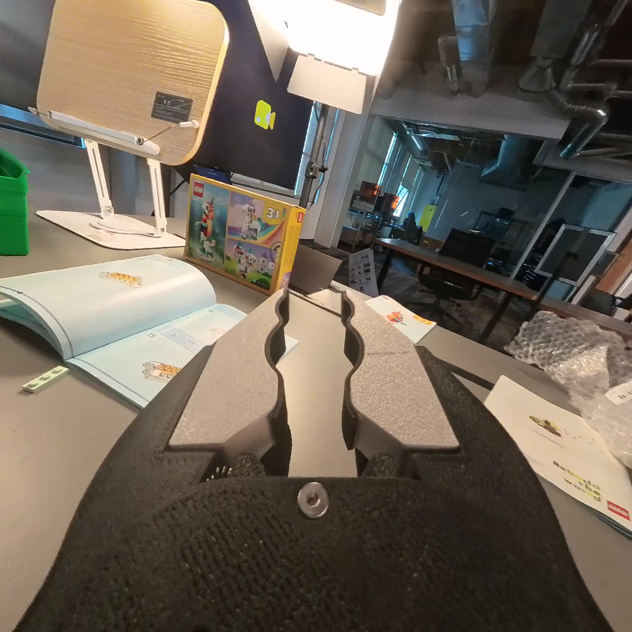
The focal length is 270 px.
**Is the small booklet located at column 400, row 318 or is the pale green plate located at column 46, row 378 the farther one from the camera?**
Probably the small booklet.

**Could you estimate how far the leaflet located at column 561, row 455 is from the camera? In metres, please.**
0.261 metres or so.

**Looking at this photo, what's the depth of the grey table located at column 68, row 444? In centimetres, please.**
Around 15.4 centimetres.

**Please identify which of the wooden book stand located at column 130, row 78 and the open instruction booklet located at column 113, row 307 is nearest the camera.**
That's the open instruction booklet.

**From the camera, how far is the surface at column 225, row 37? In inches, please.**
Close to 15.6 inches.

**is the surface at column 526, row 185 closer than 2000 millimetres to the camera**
no

